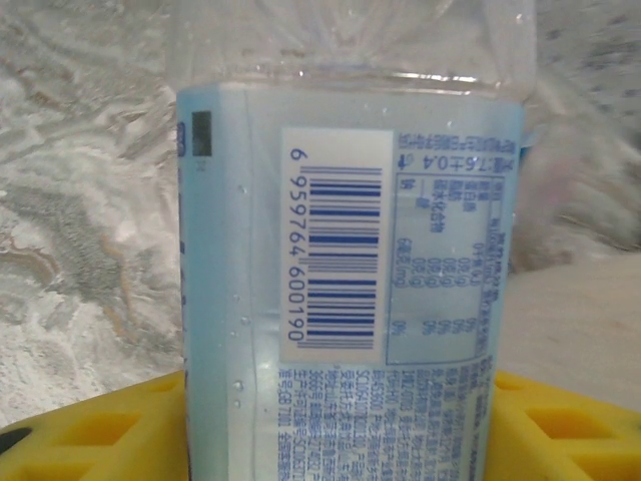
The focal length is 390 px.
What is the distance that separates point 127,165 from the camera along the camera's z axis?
261 millimetres

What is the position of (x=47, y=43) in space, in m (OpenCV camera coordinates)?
(-0.183, -0.130, 0.256)

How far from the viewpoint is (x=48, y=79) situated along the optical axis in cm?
25.3

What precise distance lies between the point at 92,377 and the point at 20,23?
231mm

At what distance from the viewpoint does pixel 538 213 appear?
31.5 centimetres

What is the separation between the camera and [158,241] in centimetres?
26.1

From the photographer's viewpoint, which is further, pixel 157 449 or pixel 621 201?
pixel 621 201

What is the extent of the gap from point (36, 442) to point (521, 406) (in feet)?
0.261

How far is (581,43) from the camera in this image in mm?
399

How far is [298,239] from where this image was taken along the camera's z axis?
5.4 cm

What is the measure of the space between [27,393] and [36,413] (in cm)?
1.3

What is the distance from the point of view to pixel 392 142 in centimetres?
4.9

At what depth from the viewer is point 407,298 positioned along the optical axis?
0.053m

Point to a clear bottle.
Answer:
[341, 261]

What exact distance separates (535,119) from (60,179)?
41.8cm

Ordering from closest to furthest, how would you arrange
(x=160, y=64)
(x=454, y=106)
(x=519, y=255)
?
(x=454, y=106) → (x=160, y=64) → (x=519, y=255)

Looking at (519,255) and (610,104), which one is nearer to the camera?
(519,255)

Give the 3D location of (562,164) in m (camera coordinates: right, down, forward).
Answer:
(0.199, -0.064, 0.326)
